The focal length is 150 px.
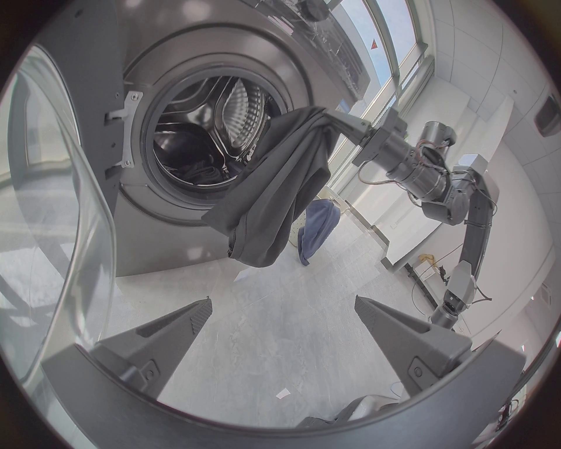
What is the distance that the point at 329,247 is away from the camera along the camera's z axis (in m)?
1.197

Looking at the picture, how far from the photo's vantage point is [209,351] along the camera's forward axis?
323mm

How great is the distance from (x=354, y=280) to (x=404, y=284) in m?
1.173

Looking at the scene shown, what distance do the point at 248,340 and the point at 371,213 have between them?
2436 millimetres

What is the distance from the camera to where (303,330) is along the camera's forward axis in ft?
1.726

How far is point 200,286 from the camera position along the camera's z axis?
18.30 inches

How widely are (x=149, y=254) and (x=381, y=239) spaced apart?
282.3 centimetres

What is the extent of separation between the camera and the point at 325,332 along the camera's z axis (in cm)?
55.8

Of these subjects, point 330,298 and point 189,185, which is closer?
point 189,185

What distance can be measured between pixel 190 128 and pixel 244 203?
44.9cm

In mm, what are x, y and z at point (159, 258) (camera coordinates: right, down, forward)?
(-367, 102, 380)

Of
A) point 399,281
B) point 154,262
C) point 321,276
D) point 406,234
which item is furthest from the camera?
point 406,234

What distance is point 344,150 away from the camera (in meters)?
1.824

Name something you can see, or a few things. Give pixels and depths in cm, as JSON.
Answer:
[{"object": "drum", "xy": [234, 111], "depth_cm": 46.1}]

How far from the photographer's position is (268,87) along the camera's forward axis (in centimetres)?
22.1

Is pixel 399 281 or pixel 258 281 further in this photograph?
pixel 399 281

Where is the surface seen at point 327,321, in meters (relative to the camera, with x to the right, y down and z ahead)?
(0.217, 0.448, 0.614)

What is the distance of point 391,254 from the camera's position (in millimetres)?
1524
